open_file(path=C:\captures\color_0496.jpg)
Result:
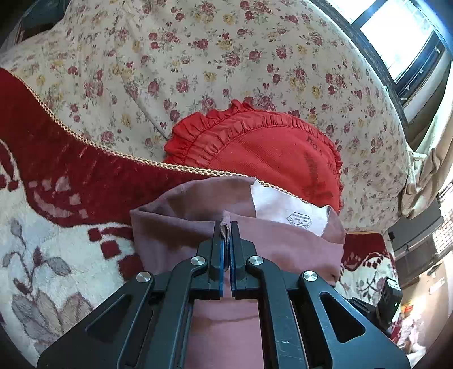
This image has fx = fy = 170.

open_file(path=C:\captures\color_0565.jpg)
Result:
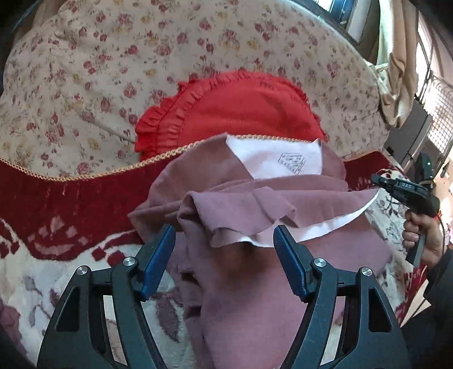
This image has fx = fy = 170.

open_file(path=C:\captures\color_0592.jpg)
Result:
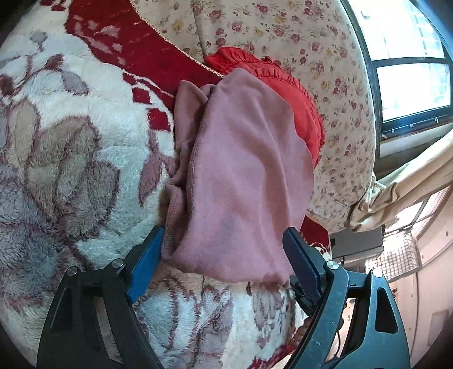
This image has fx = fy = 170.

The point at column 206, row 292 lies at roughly 4.9 inches from the camera.
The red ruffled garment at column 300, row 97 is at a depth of 11.5 inches.
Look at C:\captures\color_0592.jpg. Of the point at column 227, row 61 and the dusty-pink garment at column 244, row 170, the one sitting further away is the point at column 227, row 61.
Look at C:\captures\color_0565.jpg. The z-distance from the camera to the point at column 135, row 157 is 11.6 inches.
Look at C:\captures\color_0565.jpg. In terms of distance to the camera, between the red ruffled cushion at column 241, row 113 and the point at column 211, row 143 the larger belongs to the red ruffled cushion at column 241, row 113.
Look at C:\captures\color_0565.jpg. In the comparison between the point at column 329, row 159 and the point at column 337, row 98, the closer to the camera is the point at column 329, row 159.
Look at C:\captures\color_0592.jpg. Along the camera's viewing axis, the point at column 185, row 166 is 5.8 inches out.
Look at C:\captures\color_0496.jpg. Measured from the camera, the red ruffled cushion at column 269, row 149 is 9.7 inches away.
